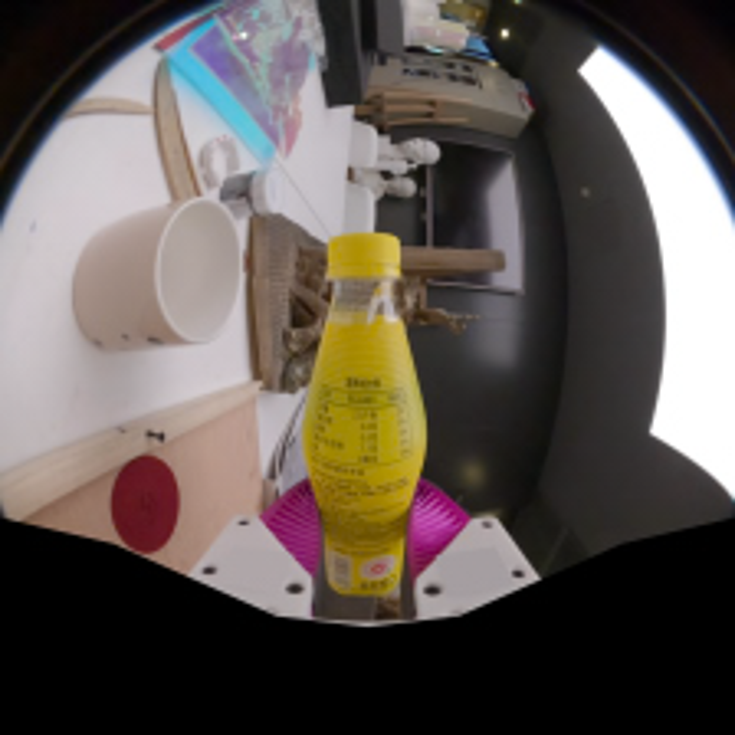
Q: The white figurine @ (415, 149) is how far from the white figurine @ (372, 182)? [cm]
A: 48.9 cm
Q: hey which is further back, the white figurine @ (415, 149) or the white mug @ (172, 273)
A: The white figurine
